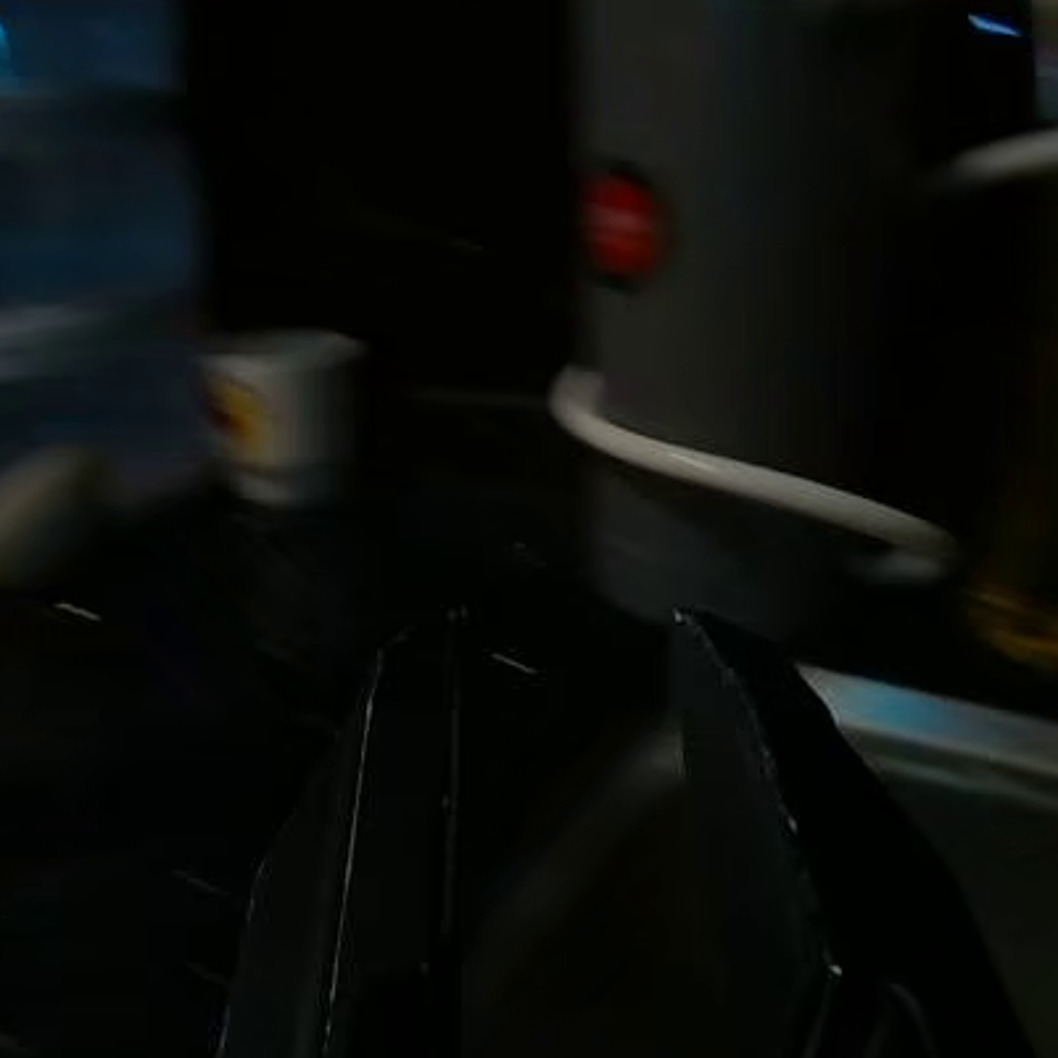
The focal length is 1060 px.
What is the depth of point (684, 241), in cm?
36.8
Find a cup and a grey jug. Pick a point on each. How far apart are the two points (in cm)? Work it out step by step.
Cup: at (278, 418), depth: about 55.5 cm
Grey jug: at (774, 262), depth: about 36.3 cm
Gap across the image: about 21.1 cm
Depth gap = 55.5 - 36.3 = 19.2 cm
Distance = sqrt(gap across the image^2 + depth gap^2) = sqrt(21.1^2 + 19.2^2) = 28.5 cm
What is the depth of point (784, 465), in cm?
38.7
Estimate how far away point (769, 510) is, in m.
0.389
